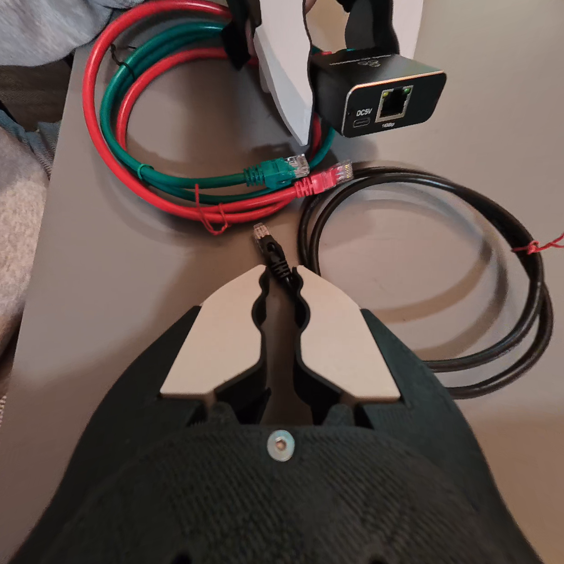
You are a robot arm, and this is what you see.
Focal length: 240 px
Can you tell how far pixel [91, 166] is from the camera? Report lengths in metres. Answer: 0.166m
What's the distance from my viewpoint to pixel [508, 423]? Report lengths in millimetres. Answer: 136mm
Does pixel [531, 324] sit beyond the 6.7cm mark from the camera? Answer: yes
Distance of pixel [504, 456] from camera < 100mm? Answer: no
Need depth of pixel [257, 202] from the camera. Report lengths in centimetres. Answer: 14.6cm
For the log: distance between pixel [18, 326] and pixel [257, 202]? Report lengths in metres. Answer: 0.209m
